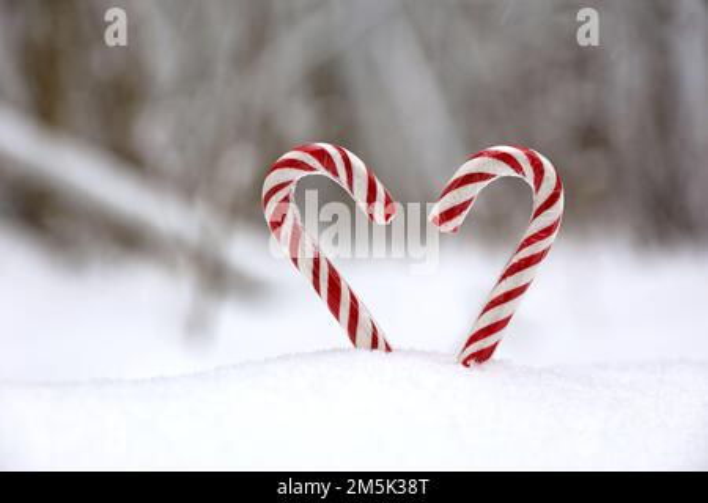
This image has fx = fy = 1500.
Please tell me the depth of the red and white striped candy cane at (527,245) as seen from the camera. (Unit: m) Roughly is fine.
0.60 m
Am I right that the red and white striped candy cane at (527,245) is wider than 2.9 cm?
Yes
